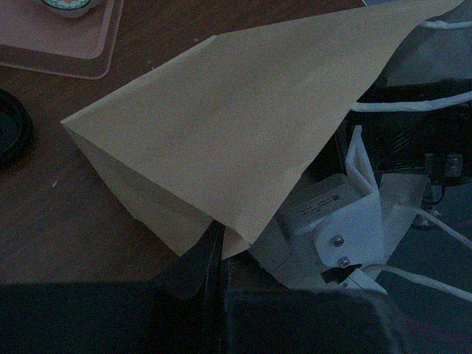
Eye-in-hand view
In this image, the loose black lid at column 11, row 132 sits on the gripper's left.
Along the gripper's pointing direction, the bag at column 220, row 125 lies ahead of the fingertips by 4.5 cm.
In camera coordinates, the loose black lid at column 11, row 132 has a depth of 30.2 cm.
